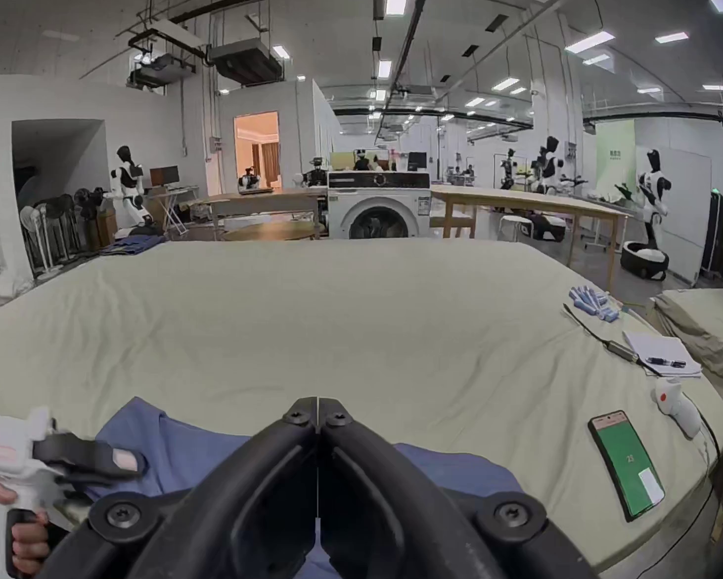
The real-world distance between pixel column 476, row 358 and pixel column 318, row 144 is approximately 6.825 meters.
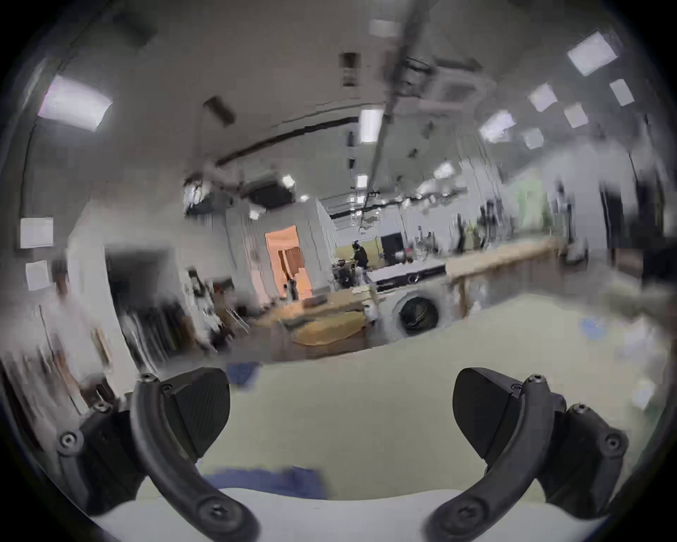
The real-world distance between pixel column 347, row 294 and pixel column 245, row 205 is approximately 5.933 meters.
